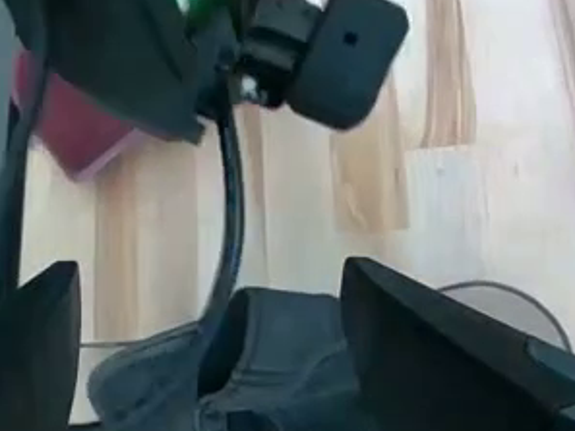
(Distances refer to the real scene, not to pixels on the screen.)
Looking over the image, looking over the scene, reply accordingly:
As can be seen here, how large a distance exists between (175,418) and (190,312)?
8.3 cm

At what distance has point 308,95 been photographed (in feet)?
0.96

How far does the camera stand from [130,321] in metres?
0.42

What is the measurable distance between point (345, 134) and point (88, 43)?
0.831ft

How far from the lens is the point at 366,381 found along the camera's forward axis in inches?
4.01

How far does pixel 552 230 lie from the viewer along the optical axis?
14.91 inches

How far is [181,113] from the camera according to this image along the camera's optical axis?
0.23 meters

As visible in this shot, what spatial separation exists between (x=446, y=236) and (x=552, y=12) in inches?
5.90

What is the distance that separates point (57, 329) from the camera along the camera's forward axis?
84 millimetres

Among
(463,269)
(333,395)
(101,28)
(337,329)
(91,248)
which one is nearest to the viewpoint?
(101,28)

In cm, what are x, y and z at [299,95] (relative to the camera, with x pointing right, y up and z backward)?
(0.4, 5.5, -29.2)

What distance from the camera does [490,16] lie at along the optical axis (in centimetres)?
41.3

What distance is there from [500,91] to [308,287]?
163 mm

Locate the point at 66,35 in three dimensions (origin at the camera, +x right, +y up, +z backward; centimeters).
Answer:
(-6.7, 5.5, -18.2)

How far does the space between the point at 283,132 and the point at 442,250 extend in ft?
0.40

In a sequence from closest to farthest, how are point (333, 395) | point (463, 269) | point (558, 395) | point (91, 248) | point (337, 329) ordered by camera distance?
point (558, 395)
point (337, 329)
point (333, 395)
point (463, 269)
point (91, 248)

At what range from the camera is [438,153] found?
401 millimetres

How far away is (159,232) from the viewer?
0.43 meters

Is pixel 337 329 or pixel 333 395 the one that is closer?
pixel 337 329

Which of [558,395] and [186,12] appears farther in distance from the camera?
[186,12]

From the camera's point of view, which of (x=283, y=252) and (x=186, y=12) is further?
(x=283, y=252)

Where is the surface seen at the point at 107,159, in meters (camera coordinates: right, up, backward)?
(-0.127, 0.040, -0.431)

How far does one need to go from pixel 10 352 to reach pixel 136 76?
0.13m
